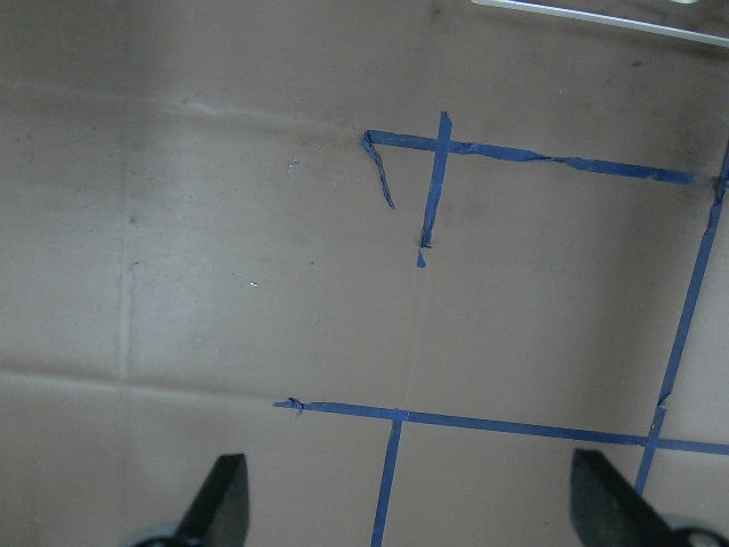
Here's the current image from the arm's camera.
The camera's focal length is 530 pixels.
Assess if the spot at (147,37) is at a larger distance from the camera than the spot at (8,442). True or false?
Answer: false
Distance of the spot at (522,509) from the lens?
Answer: Around 50.6 centimeters.
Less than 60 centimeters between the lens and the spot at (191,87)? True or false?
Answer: true
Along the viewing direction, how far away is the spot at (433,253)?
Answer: About 44.8 centimeters from the camera.
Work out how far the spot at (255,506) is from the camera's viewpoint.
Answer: Estimated at 49.9 centimeters.
